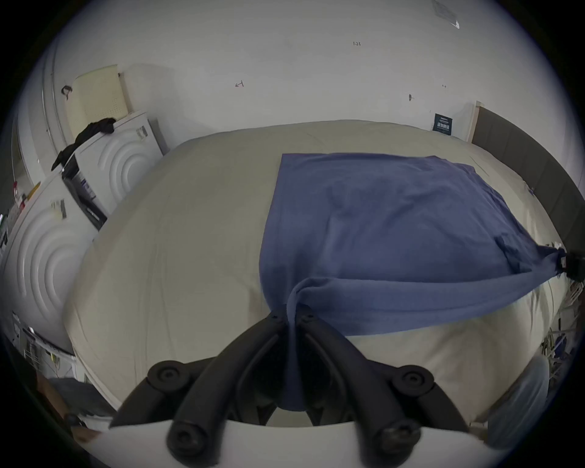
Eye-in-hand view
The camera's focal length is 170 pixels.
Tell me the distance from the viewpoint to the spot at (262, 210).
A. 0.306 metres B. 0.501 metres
A
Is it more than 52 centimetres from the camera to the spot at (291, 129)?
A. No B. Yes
B
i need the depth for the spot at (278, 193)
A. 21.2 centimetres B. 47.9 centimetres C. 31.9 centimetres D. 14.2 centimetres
C
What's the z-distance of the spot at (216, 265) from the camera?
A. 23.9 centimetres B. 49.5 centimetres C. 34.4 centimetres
A
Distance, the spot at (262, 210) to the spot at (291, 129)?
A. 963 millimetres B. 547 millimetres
B
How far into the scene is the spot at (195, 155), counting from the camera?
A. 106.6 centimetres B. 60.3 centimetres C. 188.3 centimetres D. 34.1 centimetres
B
